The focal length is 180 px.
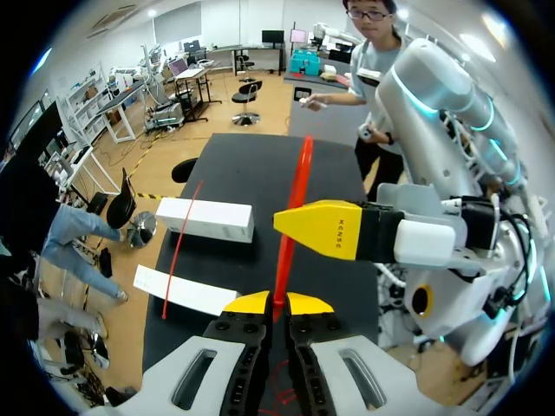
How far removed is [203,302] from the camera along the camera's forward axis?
0.335 meters

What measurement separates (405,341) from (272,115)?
9.454ft

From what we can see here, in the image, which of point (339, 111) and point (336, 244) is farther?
point (339, 111)

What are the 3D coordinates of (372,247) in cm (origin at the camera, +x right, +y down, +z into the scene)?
(4.4, 1.6, 8.0)

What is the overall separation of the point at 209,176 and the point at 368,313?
719 mm

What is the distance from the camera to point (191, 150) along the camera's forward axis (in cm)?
191.1

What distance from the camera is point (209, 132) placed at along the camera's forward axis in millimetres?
2106

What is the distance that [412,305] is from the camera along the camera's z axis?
11.3cm

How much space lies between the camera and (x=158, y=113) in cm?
188.3

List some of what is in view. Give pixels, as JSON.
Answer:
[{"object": "red tape", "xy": [295, 200]}]

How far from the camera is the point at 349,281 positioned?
488 mm

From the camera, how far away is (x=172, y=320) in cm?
38.8

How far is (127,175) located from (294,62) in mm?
1731

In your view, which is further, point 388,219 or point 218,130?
point 218,130

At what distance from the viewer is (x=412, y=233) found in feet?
0.222

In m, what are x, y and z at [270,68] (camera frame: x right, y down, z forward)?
(-0.281, -3.661, 3.522)

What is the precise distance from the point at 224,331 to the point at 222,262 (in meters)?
0.468

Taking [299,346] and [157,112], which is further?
[157,112]
